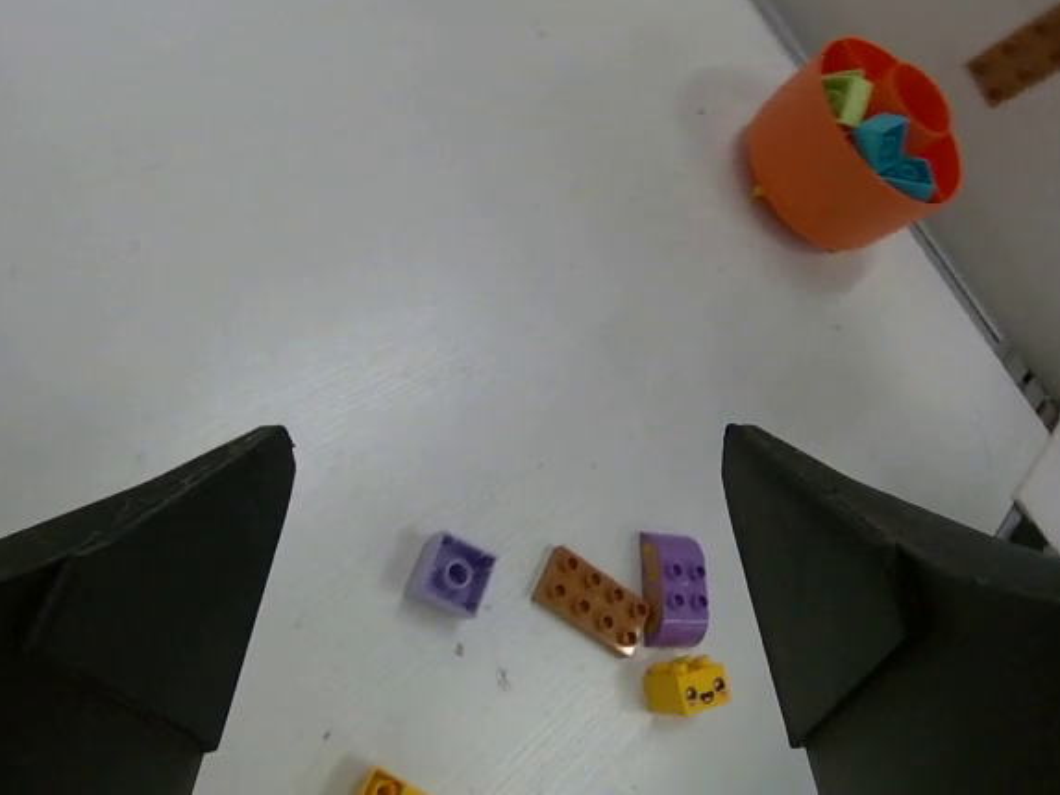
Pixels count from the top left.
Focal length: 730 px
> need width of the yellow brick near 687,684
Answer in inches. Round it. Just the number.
1
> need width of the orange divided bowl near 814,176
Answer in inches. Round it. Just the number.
6
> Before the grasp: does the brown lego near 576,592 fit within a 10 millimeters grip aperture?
No
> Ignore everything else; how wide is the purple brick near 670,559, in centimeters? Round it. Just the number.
3
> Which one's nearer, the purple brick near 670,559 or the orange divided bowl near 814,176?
purple brick
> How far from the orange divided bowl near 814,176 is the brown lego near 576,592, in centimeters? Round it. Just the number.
34
